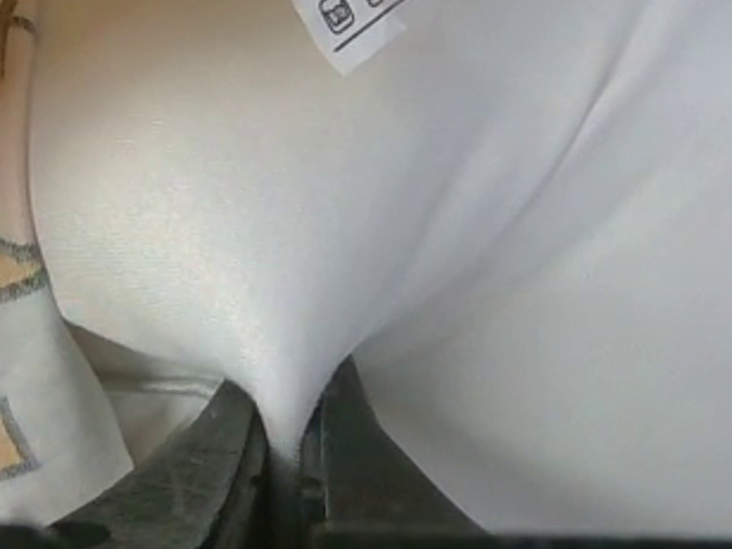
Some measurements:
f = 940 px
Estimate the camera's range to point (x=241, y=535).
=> Approximately 7.4 centimeters.
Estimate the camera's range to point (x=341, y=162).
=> Approximately 14.4 centimeters.
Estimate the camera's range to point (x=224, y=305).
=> Approximately 13.2 centimeters.
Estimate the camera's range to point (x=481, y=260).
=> Approximately 17.3 centimeters.
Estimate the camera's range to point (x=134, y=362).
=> Approximately 14.5 centimeters.
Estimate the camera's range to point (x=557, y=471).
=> Approximately 17.9 centimeters.
